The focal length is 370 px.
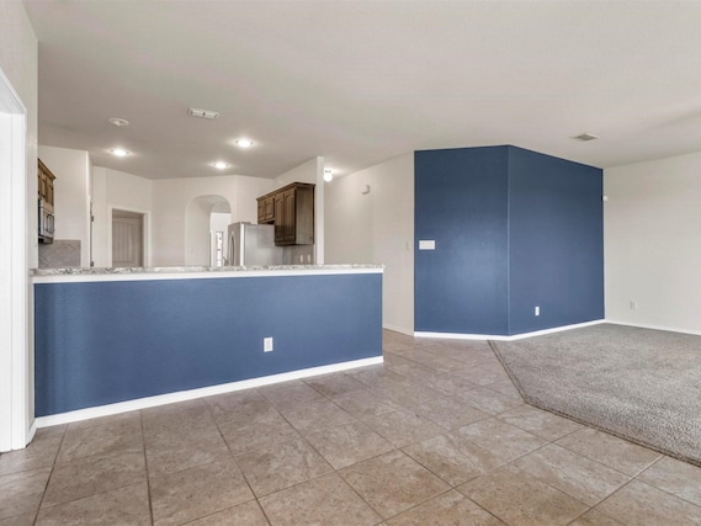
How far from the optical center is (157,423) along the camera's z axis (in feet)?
8.00

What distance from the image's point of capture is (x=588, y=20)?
2.20 m

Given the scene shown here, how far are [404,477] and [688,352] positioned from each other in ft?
13.9

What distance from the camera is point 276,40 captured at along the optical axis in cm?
243

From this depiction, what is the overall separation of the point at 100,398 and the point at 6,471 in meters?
0.68

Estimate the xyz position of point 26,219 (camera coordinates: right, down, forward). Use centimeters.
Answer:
(-180, -24, 208)

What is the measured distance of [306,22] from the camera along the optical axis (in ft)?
7.35

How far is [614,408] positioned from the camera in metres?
2.65

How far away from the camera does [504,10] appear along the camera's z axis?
2106 mm

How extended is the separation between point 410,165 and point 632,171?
3.53m

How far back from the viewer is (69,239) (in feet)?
15.8

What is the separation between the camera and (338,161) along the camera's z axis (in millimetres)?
5639

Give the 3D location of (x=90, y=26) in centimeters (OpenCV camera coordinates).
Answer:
(-160, -146, 230)

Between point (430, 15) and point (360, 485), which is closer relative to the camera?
point (360, 485)

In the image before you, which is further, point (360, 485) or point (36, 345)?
point (36, 345)

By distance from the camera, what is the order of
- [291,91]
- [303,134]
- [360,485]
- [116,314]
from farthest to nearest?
1. [303,134]
2. [291,91]
3. [116,314]
4. [360,485]

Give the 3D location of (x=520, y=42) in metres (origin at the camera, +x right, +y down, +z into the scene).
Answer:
(1.12, -1.45, 2.42)

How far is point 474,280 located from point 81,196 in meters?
5.28

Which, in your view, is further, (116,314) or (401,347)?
(401,347)

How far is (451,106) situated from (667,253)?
4.26m

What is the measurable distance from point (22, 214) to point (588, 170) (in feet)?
22.1

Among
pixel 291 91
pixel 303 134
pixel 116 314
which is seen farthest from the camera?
pixel 303 134

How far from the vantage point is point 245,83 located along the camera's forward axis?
3.04 metres
